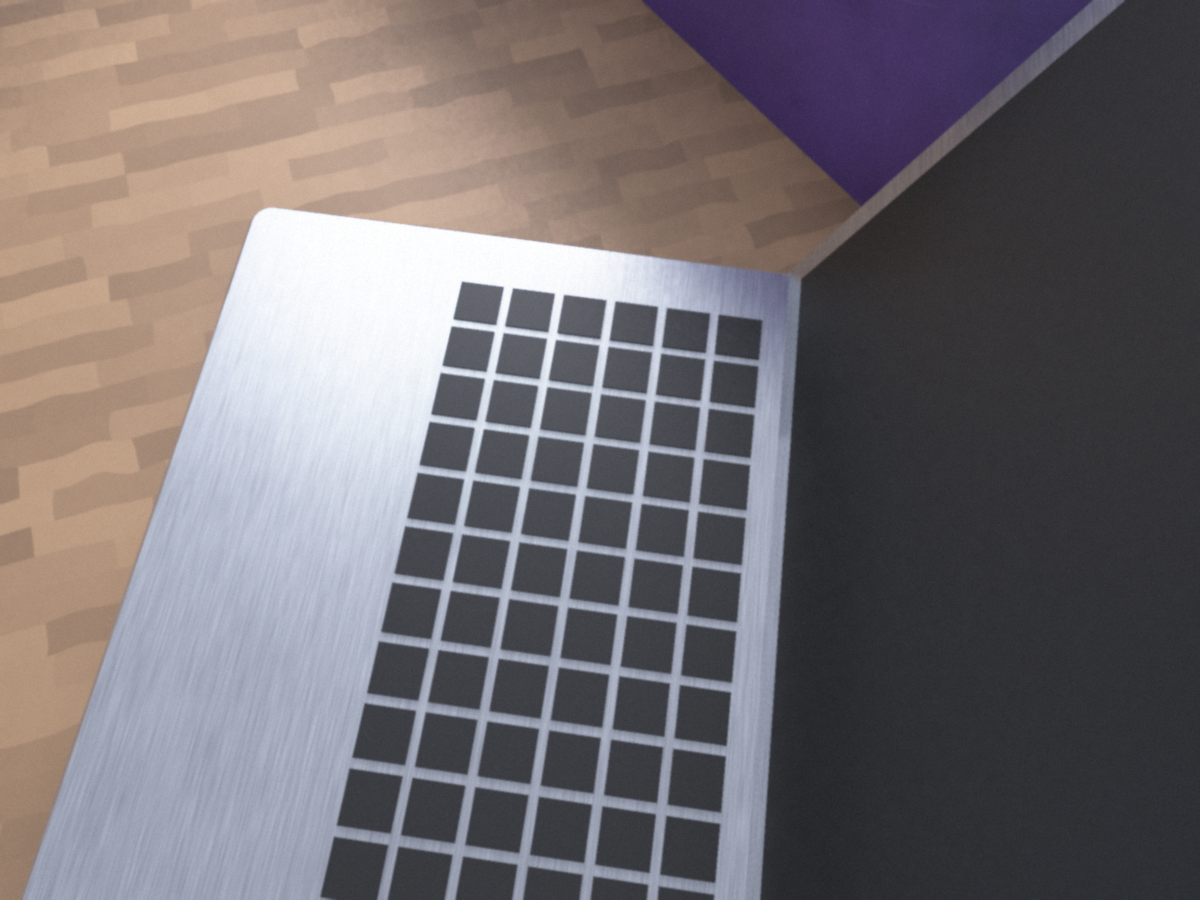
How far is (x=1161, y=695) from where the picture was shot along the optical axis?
0.159 meters

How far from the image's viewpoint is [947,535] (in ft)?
0.726

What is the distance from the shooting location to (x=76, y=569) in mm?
308

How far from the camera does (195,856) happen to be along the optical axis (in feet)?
0.869

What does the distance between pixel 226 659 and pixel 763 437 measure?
18.9 centimetres

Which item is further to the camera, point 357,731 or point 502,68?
point 502,68

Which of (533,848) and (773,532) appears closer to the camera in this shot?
(533,848)

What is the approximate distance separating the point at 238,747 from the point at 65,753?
0.059 m

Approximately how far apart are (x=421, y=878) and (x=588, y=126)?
0.287 metres

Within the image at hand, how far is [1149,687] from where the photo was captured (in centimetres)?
16.1

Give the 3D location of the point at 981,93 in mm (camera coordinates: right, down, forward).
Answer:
(120, -112, 289)

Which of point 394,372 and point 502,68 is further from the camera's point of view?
point 502,68

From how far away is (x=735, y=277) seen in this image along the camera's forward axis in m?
0.342

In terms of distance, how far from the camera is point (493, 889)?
262 mm

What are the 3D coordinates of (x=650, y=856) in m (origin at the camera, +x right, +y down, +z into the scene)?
(0.015, 0.118, 0.266)

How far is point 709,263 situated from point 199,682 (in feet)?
0.741

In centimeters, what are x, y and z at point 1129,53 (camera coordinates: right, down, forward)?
(11.8, -8.9, 20.6)

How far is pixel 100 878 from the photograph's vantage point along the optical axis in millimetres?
262

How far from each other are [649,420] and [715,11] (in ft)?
0.582

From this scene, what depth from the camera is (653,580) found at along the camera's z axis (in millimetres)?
297

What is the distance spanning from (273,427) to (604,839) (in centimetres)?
17.3

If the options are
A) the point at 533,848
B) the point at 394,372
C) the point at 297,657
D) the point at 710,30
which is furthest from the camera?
the point at 710,30

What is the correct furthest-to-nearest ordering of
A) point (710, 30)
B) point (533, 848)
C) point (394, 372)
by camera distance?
point (710, 30)
point (394, 372)
point (533, 848)
